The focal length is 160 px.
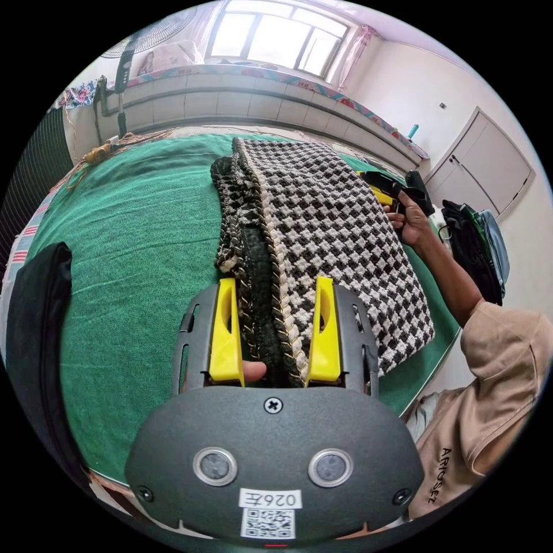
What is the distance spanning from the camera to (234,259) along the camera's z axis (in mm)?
154

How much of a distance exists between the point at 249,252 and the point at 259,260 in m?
0.01

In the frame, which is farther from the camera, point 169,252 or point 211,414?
point 169,252

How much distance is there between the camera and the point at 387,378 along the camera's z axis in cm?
17.3

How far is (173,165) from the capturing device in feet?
0.84

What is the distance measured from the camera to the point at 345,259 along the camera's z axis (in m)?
0.20

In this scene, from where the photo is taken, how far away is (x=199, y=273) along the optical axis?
0.17m

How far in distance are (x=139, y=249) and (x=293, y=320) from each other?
21.2 centimetres

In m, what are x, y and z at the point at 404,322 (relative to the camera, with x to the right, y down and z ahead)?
(0.170, 0.057, 0.179)

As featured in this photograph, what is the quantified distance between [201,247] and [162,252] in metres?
0.05

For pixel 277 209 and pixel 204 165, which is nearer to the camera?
pixel 277 209

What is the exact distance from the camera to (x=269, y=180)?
0.21m

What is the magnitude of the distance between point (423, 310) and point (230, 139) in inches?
23.04

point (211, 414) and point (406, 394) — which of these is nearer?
point (211, 414)

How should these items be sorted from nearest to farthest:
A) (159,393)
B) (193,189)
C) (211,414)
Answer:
(211,414) → (159,393) → (193,189)

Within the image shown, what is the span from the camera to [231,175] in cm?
24.7

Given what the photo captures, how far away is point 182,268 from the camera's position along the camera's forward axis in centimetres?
16.9

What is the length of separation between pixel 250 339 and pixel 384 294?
174mm

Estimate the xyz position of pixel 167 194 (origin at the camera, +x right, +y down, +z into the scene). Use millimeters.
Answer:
(-191, -145, 213)

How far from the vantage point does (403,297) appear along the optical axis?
0.621 ft

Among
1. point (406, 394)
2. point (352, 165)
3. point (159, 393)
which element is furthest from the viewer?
point (352, 165)

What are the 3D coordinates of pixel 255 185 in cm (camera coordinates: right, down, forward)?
(-3.3, -12.8, 19.6)
